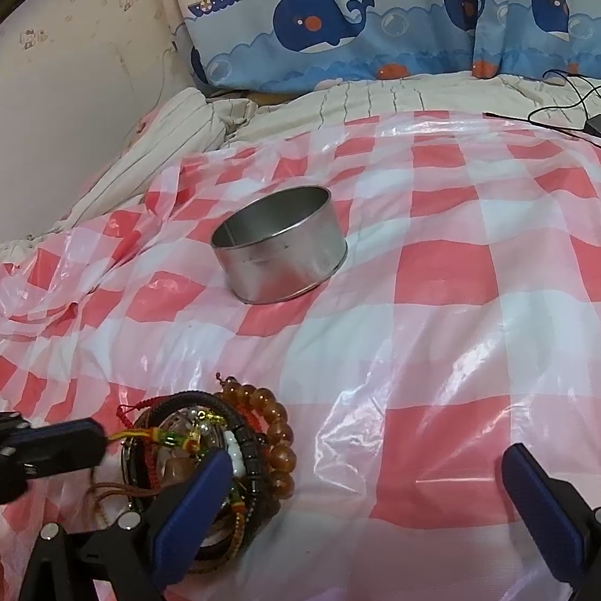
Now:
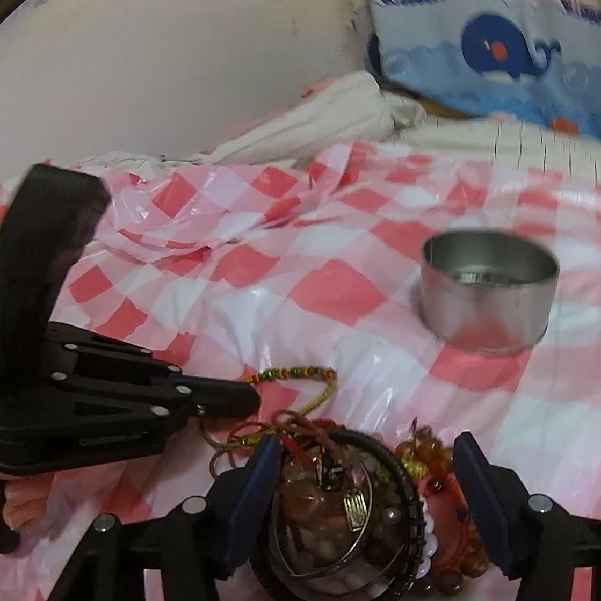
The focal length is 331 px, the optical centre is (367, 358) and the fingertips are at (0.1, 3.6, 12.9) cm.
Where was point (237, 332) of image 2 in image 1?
[99, 362]
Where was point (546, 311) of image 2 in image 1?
[337, 241]
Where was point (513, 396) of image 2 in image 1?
[300, 324]
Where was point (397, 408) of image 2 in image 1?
[207, 371]
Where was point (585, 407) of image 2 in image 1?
[364, 308]
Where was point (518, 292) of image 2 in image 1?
[281, 235]
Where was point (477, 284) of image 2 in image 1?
[255, 243]
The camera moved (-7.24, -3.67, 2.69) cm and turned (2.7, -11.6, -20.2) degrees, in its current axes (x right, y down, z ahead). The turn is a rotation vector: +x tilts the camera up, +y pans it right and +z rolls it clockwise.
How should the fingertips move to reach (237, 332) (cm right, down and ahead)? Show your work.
Same point in image 1: (99, 362)
Lens distortion: too large to triangulate
Depth: about 21.7 cm
Right of the camera: about -9.0 cm
Down from the camera: about -1.8 cm
Offset = (right, down, depth) - fingertips = (-9.0, -1.8, 21.7) - (0.1, 3.6, 12.9) = (-9.1, -5.4, 8.8) cm
If I closed now, would that point be between the fingertips? no
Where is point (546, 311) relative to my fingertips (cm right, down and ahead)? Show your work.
Same point in image 1: (337, 241)
Lens distortion: too large to triangulate
Depth: about 19.3 cm
Right of the camera: about 11.8 cm
Down from the camera: about -3.1 cm
Offset = (right, down, depth) - fingertips = (11.8, -3.1, 19.3) - (0.1, 3.6, 12.9) = (11.7, -6.7, 6.4) cm
If I closed now, would that point be between the fingertips? no
